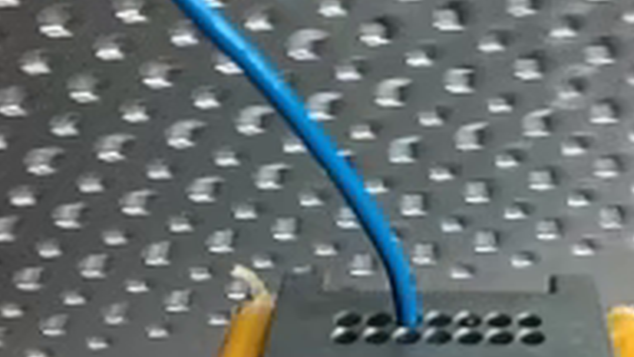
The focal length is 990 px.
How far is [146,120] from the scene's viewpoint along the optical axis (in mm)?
286

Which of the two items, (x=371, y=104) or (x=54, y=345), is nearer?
(x=371, y=104)

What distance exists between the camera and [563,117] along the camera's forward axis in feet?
0.932

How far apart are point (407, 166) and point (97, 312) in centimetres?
11.2

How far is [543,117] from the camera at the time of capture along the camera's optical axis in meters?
0.288

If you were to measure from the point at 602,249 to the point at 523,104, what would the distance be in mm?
63

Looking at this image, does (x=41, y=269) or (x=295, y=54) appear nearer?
(x=295, y=54)

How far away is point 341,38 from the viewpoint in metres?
0.270

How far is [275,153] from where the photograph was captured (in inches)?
11.47

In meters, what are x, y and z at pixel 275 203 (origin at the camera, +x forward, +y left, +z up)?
(0.302, 0.012, -0.007)

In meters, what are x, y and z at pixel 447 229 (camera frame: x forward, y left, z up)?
(0.308, -0.041, -0.016)

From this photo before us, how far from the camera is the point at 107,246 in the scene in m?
0.311

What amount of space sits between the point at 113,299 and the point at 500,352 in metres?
0.227

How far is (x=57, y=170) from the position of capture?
0.969 ft

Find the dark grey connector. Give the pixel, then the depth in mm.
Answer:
(434,348), 115 mm

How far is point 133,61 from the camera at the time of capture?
10.81 inches

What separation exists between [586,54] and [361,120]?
6.6 centimetres

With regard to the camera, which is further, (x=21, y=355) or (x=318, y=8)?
(x=21, y=355)

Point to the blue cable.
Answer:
(203,14)
